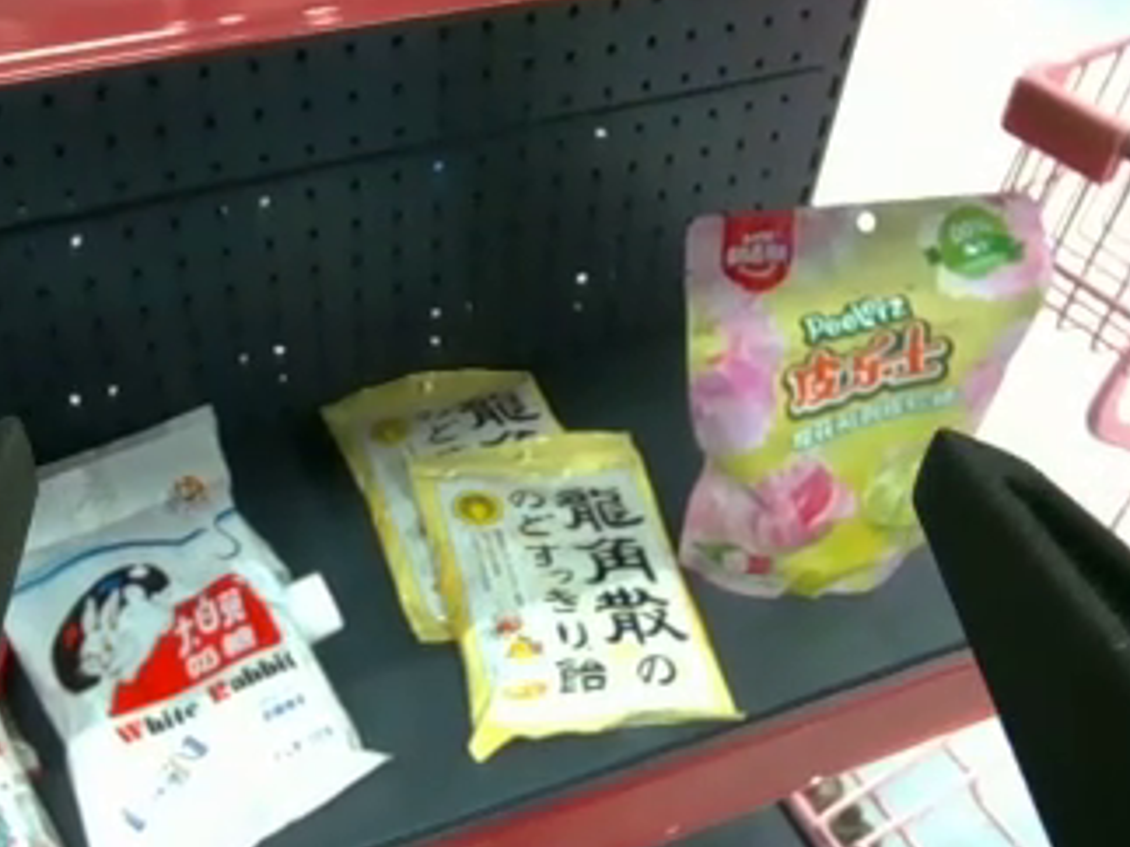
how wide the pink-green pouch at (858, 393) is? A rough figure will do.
0.15 m
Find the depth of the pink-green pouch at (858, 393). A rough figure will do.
0.55 m
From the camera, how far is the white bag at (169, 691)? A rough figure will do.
0.53 m
